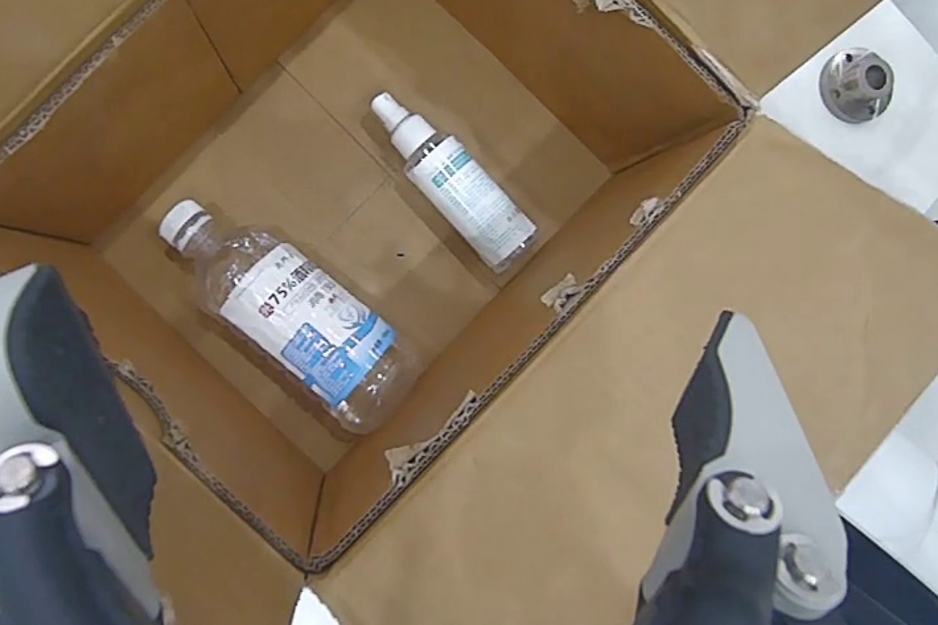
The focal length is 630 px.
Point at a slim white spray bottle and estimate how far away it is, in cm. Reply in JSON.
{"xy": [456, 188], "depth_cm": 40.1}
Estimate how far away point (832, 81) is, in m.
0.46
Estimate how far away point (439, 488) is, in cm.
27.2
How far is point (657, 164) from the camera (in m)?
0.35
